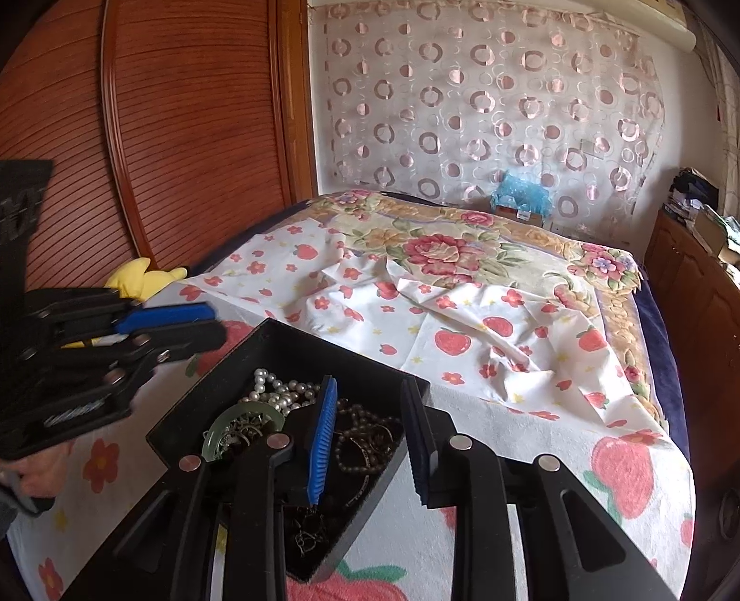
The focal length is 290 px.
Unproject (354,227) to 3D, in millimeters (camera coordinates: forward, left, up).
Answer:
(1081, 60, 272)

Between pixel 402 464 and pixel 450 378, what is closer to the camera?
pixel 402 464

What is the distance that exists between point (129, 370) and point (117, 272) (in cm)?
58.8

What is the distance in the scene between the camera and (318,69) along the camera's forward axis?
162.5 centimetres

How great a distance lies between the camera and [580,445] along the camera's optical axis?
0.163 m

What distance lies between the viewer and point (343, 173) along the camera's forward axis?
81.73 inches

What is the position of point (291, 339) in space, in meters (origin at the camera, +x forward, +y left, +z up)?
(0.199, 0.054, -0.027)

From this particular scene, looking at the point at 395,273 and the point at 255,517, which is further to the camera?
the point at 395,273

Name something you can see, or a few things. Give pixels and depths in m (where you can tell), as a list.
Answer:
- yellow plush toy [141, 278]: 0.496 m
- wooden wardrobe [179, 134]: 0.669 m
- pearl string again [280, 391]

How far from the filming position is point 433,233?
1077mm

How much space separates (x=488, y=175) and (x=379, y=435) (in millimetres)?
1880

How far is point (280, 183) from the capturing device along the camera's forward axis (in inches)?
46.31

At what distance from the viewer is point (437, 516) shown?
0.142 m

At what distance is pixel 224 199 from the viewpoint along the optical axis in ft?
3.062

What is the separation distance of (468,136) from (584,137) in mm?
748

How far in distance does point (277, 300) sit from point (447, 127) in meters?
1.562

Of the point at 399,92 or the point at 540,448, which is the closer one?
the point at 540,448

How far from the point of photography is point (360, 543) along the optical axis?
0.130 metres
